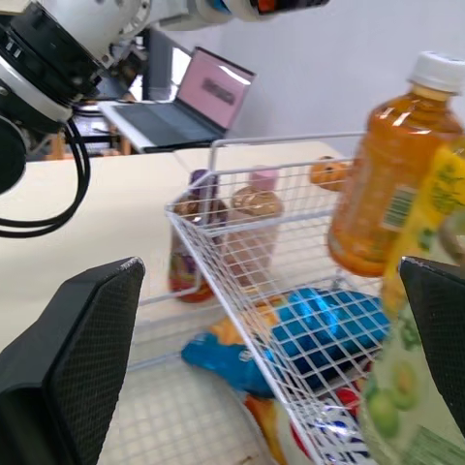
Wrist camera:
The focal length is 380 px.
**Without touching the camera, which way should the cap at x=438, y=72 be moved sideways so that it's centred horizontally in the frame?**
left

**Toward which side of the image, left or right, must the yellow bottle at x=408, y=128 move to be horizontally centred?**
left

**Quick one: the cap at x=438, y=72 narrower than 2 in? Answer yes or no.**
yes

